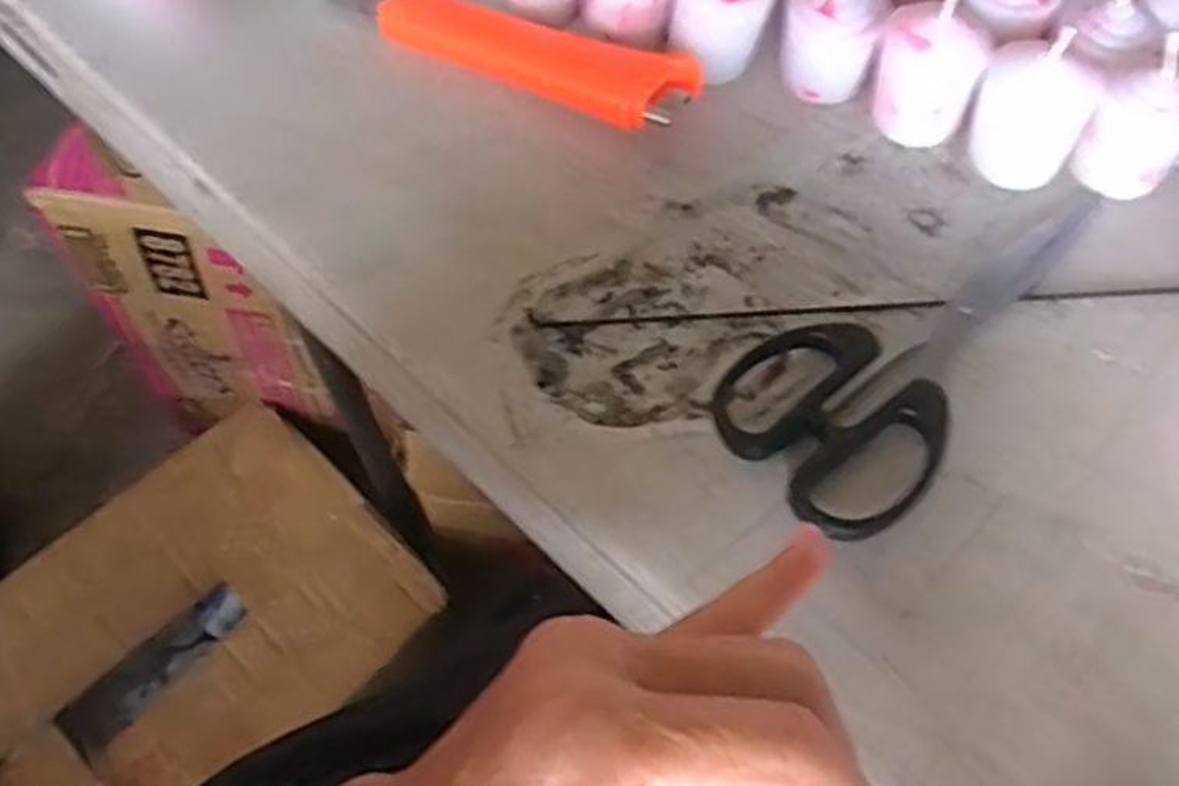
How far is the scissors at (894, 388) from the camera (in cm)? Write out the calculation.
Opposite edges: (715, 387), (1093, 215)
True size parallel to the image plane ≈ 13.8 cm
Apparent size = √((1093 − 715)² + (387 − 215)²) = 415 px
Focal length ≈ 950 px
Depth = focal length × true size / apparent size = 950 × 13.8 / 415 = 31.6 cm
